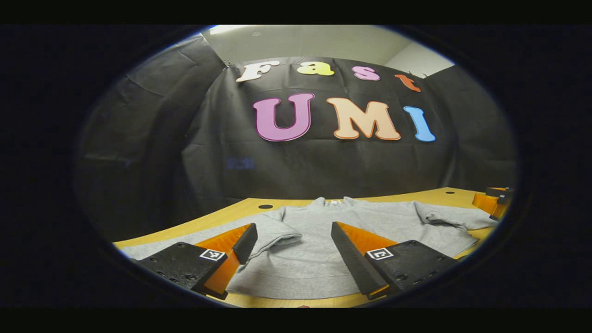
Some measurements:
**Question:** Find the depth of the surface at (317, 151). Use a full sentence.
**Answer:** The camera sees the surface at (317, 151) at a depth of 0.641 metres.

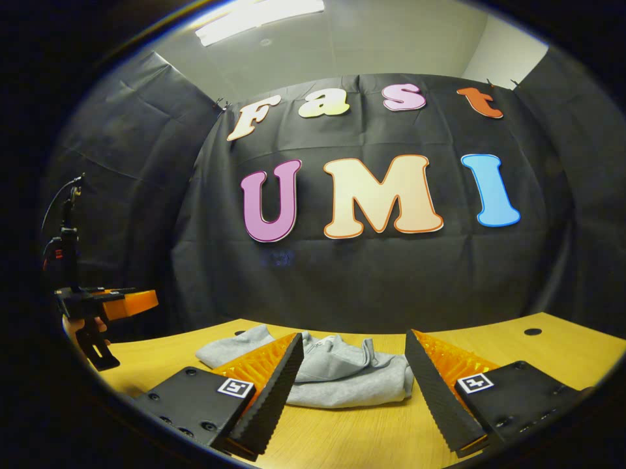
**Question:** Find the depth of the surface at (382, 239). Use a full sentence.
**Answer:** The camera sees the surface at (382, 239) at a depth of 0.586 metres.

